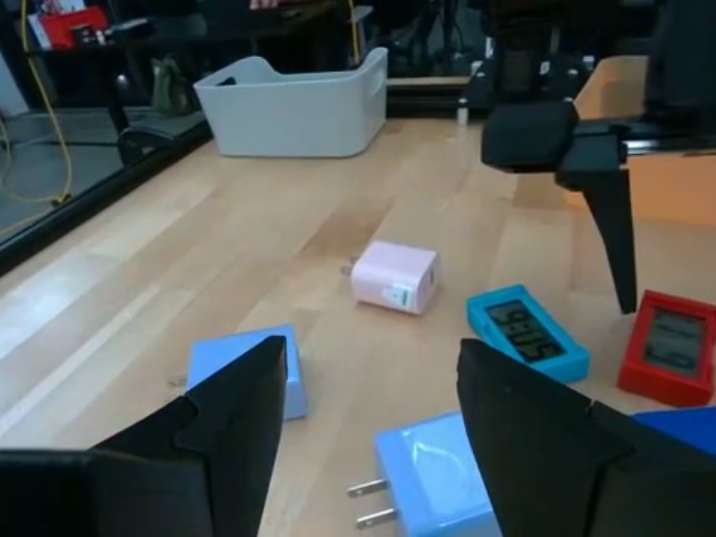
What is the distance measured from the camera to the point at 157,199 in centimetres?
47.8

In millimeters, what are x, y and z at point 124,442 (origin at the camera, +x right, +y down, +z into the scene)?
(-29, 22, 58)

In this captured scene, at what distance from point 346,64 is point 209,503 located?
2.418 m

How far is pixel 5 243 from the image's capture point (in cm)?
39.7

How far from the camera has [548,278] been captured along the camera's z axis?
313mm

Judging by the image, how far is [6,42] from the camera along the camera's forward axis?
3633 mm

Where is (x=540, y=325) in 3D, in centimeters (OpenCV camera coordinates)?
(9.5, 3.0, 25.8)

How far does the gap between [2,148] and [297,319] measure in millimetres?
4287

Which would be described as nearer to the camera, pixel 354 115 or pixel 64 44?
pixel 354 115

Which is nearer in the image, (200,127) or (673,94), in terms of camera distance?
(673,94)

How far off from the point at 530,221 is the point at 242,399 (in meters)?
0.338

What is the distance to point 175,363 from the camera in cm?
28.2

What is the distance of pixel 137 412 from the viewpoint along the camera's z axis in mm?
252

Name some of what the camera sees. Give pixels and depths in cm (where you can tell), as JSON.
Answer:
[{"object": "light blue plug adapter", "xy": [431, 476], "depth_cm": 18.1}, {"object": "light blue block", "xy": [224, 354]}, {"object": "pink adapter", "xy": [396, 279], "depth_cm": 28.8}]

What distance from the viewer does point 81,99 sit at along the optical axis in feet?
12.399

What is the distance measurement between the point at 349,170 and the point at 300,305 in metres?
0.212

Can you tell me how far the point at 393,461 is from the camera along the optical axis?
7.36 inches

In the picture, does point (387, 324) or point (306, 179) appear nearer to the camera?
point (387, 324)
